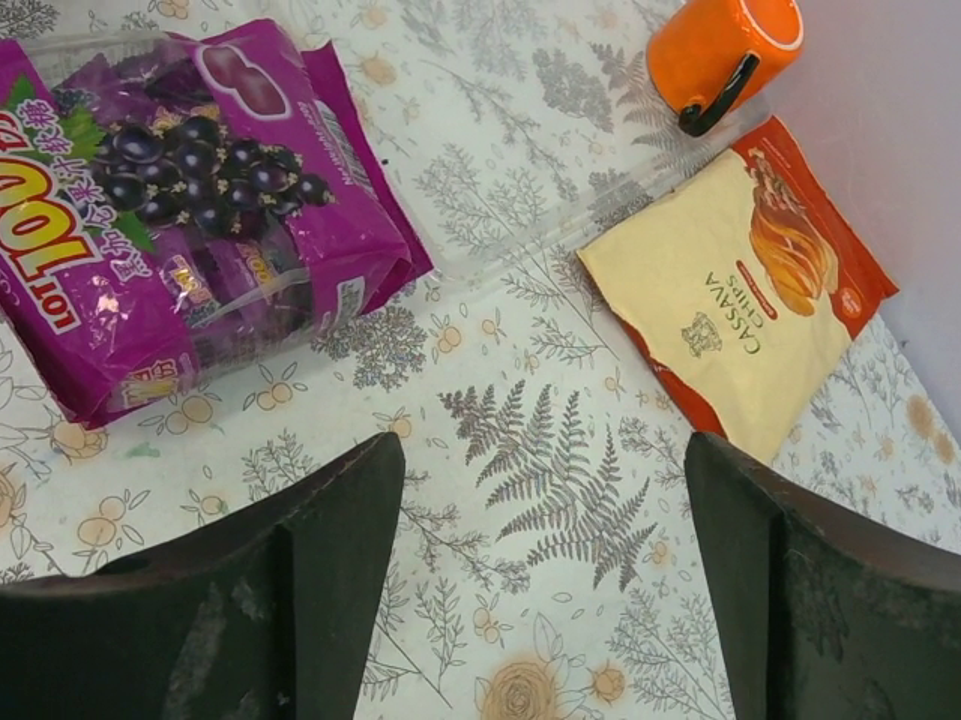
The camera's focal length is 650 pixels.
Input: How far does the orange mug near (724, 45) sit from the gripper fingertips?
Output: 0.412 metres.
Input: Should you shift left or right to be lined up with the purple snack bag near (153, 201)?
Output: Left.
Input: How far is the floral cloth near (547, 618) laterally from where the fingertips are?
Output: Right: 0.001 metres.
